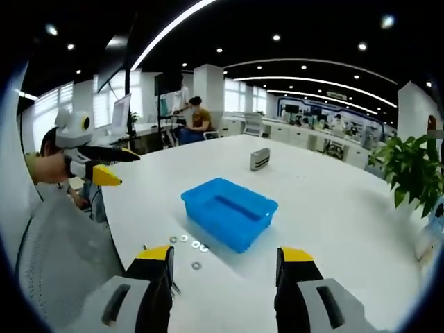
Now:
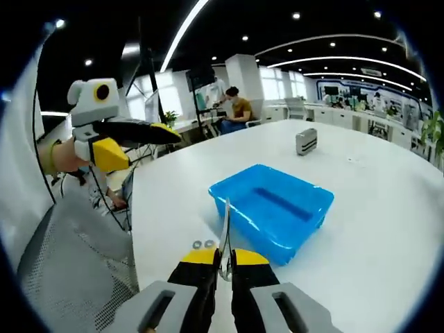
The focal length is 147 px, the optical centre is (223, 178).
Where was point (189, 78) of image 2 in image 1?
[157, 82]
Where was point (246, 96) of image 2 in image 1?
[207, 107]
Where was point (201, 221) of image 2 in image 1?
[175, 221]
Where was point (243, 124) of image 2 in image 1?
[201, 134]
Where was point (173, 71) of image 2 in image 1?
[143, 71]
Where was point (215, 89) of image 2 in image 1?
[178, 95]
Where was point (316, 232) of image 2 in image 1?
[265, 230]
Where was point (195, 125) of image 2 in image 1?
[154, 129]
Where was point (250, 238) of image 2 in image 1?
[215, 233]
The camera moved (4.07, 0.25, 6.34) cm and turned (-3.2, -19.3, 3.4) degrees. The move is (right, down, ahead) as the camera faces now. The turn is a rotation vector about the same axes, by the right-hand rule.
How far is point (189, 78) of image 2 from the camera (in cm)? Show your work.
In image 1: (157, 82)
Lens distortion: too large to triangulate
Estimated depth ≈ 166.9 cm
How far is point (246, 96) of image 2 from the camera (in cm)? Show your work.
In image 1: (207, 107)
Lens distortion: too large to triangulate
Estimated depth ≈ 345.8 cm
